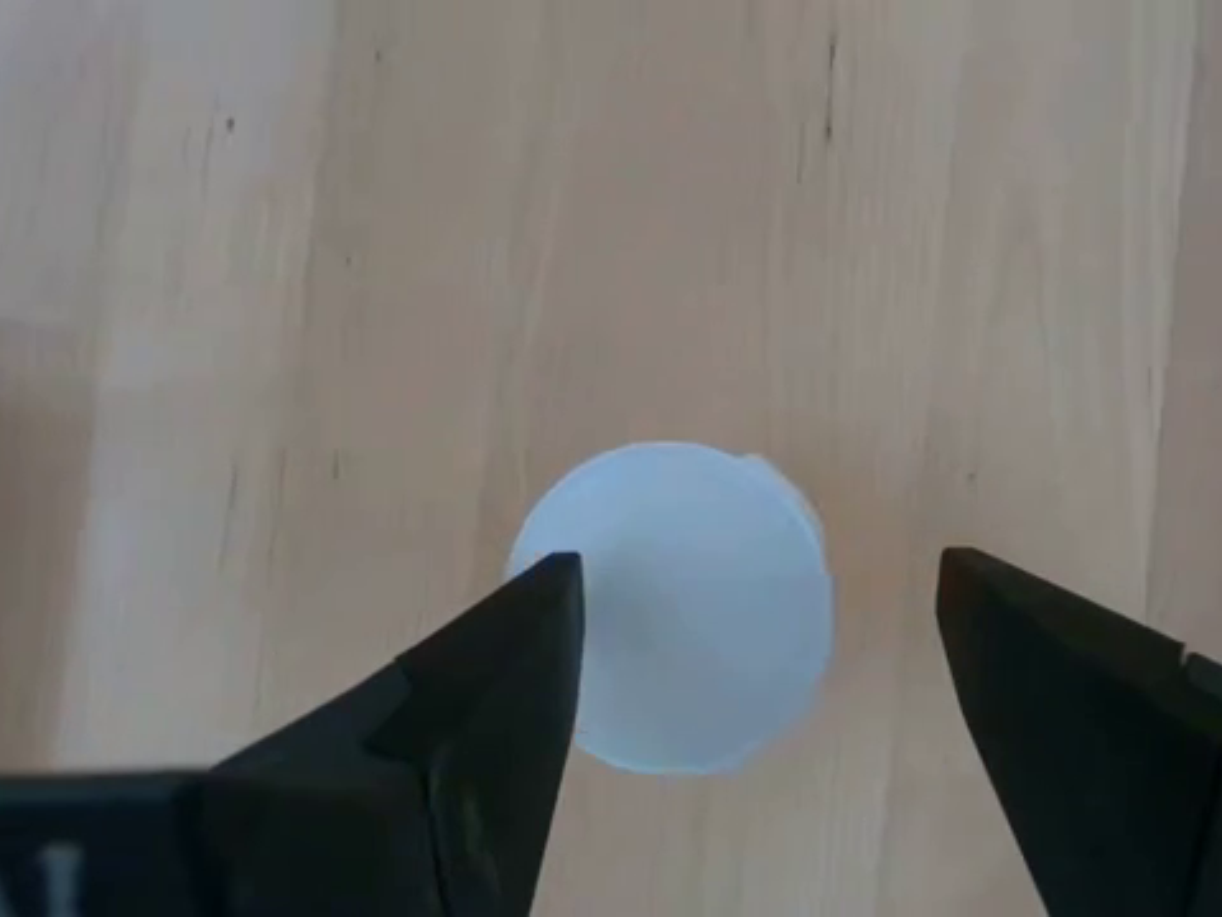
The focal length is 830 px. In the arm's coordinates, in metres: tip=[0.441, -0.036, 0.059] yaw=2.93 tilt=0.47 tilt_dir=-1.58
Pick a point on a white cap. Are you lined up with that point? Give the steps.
White cap: pixel (693, 531)
Going straight down, the gripper lands at: (777, 596)
Gap right in the image ≈ -0.011 m
Gap up in the image ≈ 0.009 m
Image right, in the arm's axes = (cos(yaw), sin(yaw)) = (cos(2.93), sin(2.93)) = (-0.978, 0.210)
Image up, in the arm's axes = (-sin(yaw), cos(yaw)) = (-0.210, -0.978)
Move = gap right × image right + gap up × image up = -0.011 × (-0.978, 0.210) + 0.009 × (-0.210, -0.978) = (0.009, -0.011) m
Goal = tip + move = (0.441, -0.036) + (0.009, -0.011) = (0.450, -0.047) m
Distance to move = √(0.009² + (-0.011)²) = 0.014 m
Lined up (within 0.02 m)? 0.014 < 0.02, so yes
